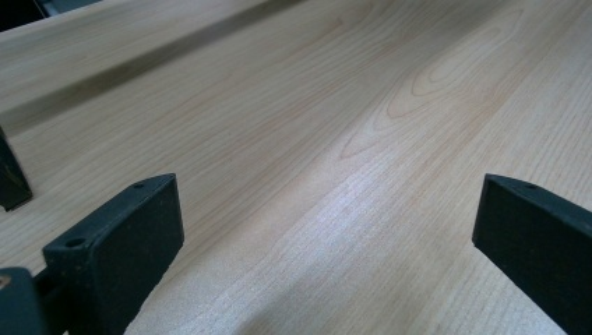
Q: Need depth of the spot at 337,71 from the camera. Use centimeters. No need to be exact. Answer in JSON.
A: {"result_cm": 23}
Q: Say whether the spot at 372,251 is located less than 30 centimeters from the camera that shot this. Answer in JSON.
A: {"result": true}
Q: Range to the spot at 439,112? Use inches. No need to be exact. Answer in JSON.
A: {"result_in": 7}
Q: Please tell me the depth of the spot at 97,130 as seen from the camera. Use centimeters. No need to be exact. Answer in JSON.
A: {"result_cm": 21}
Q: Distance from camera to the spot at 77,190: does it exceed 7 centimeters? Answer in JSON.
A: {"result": true}
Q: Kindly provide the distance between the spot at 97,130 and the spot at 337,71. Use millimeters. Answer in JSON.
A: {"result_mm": 176}
